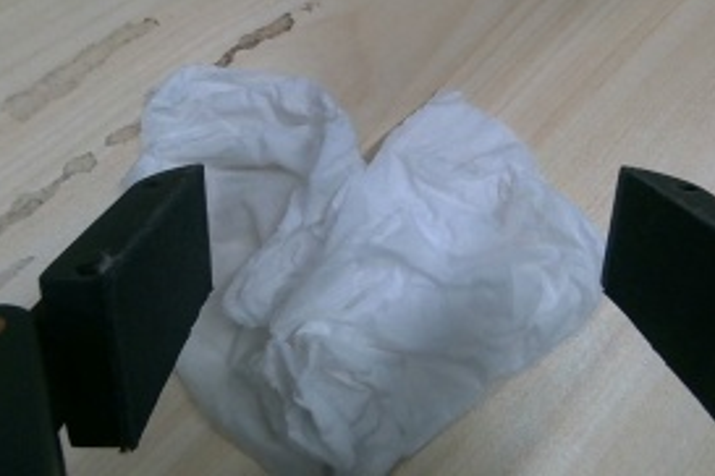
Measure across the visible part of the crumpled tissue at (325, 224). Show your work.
Actual span ≈ 10.5 cm
Opposite edges: (207, 66), (464, 409)
Apparent span = √((464 - 207)² + (409 - 66)²) = 429 px
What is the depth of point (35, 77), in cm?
14.7
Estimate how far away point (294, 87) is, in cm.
15.2
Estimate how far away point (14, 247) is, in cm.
13.0
